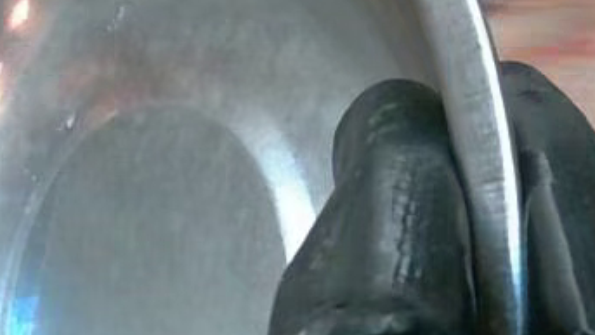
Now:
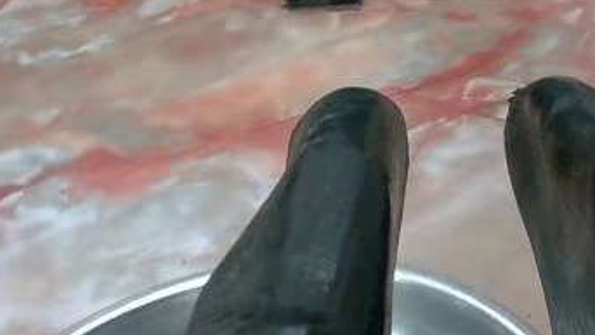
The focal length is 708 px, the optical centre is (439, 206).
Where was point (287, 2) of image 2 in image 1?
hidden
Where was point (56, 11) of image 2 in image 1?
hidden
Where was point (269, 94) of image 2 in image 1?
hidden
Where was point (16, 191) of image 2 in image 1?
hidden
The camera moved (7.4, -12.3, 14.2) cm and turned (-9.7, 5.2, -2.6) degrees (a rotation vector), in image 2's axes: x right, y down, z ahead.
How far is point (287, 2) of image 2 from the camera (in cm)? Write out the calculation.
Match in image 1: hidden, so can't triangulate
Depth ≈ 54.2 cm
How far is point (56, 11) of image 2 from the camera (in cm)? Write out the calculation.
Match in image 1: hidden, so can't triangulate
Depth ≈ 57.0 cm
